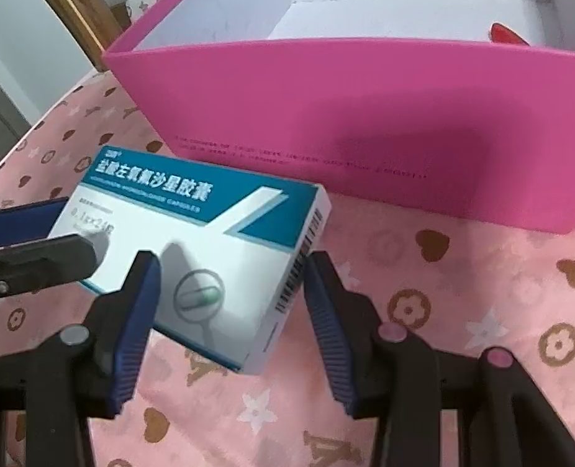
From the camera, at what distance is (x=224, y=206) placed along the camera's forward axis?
131mm

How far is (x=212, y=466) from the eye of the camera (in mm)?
153

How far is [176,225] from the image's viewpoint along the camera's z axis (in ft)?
0.440

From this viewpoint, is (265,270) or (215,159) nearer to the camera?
(265,270)

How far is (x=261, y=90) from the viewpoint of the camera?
0.173 metres

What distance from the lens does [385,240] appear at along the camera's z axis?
0.199 metres

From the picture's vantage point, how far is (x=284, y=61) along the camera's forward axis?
150mm

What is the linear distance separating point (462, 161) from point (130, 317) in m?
0.144

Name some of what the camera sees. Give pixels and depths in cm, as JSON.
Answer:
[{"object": "medicine box", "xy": [207, 254], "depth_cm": 12.6}, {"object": "pink box", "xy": [398, 123], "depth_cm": 15.4}]

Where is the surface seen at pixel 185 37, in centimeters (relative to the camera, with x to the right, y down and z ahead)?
(-7.8, -15.2, 26.2)

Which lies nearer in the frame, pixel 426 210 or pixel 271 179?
pixel 271 179

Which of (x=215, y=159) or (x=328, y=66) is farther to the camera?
(x=215, y=159)

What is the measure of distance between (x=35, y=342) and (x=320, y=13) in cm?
39.2

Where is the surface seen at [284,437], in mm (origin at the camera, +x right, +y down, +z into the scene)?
(2, 92, 155)

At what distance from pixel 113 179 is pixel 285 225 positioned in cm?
8.4

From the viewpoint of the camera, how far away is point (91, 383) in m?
0.068

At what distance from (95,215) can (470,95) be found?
0.519 ft

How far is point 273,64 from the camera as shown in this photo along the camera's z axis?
0.154m
